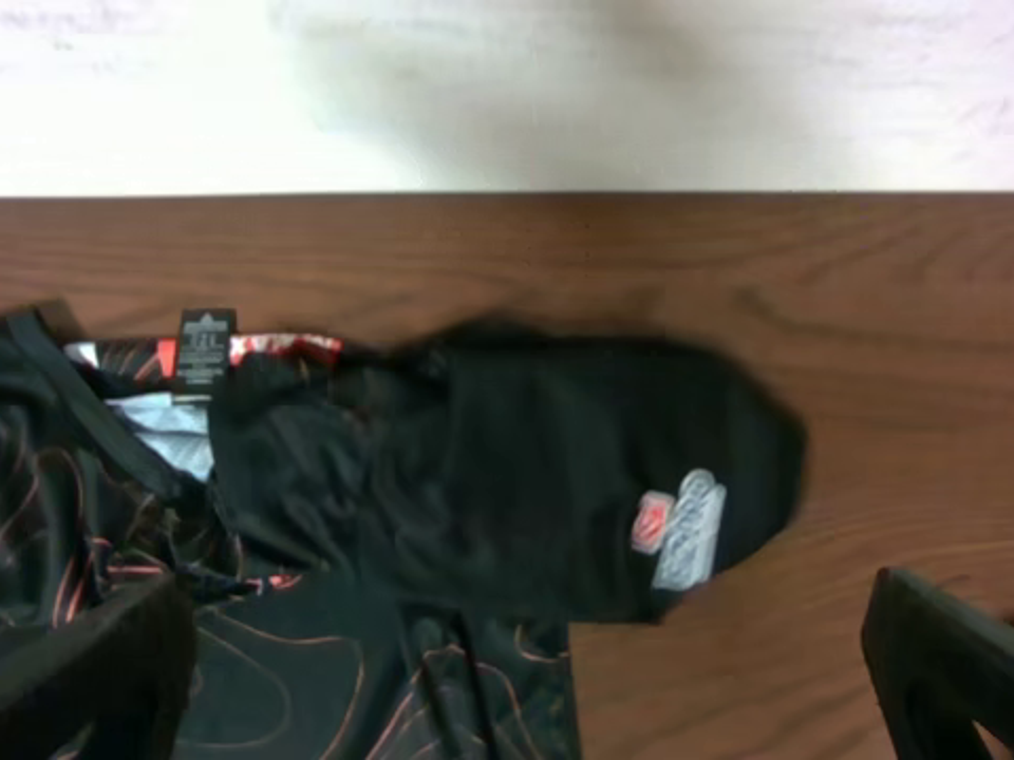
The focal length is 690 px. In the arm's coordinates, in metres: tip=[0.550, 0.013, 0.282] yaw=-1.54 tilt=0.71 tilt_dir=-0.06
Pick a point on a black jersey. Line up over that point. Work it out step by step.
Black jersey: at (480, 486)
Where the gripper would land: (480, 587)
Gap right in the image: about -0.001 m
Gap up in the image: about 0.053 m
Image right, in the arm's axes = (cos(yaw), sin(yaw)) = (cos(-1.54), sin(-1.54)) = (0.031, -1.000)
Image up, in the arm's axes = (-sin(yaw), cos(yaw)) = (1.000, 0.031)
Move = gap right * image right + gap up * image up = -0.001 * (0.031, -1.000) + 0.053 * (1.000, 0.031) = (0.053, 0.003) m
Target = tip + move = (0.550, 0.013) + (0.053, 0.003) = (0.603, 0.016) m
Length of the move = sqrt(0.053^2 + 0.003^2) = 0.053 m
Lined up before moving (within 0.02 m)? 0.053 >= 0.02, so no
